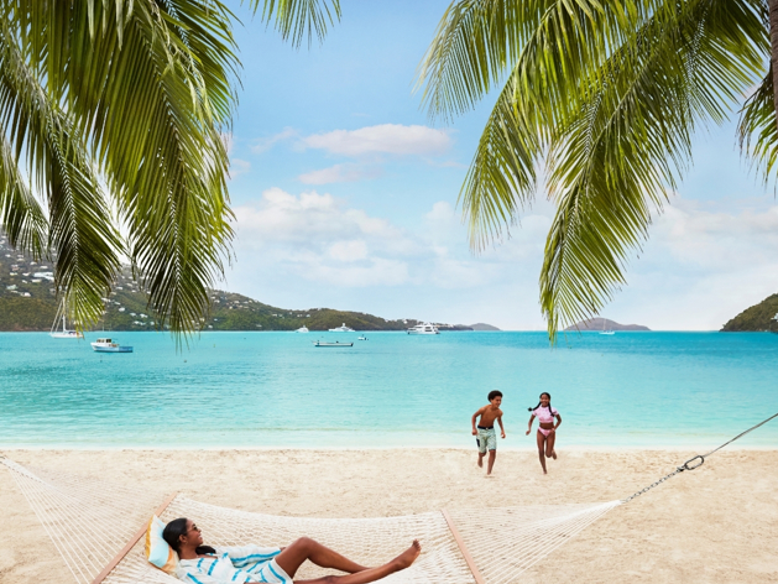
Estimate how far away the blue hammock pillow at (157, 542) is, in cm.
234.2
